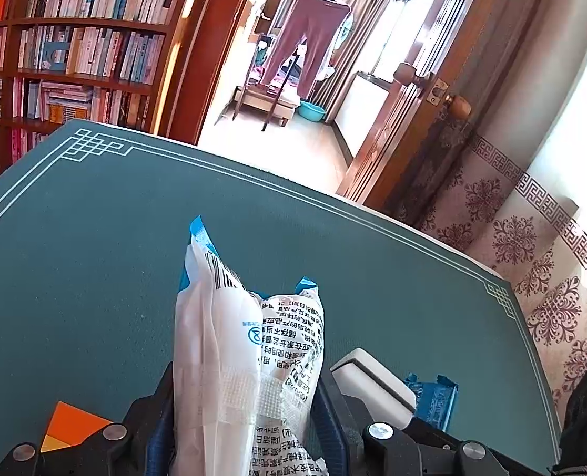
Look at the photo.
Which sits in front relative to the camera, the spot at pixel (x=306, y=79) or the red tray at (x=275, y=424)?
Not visible

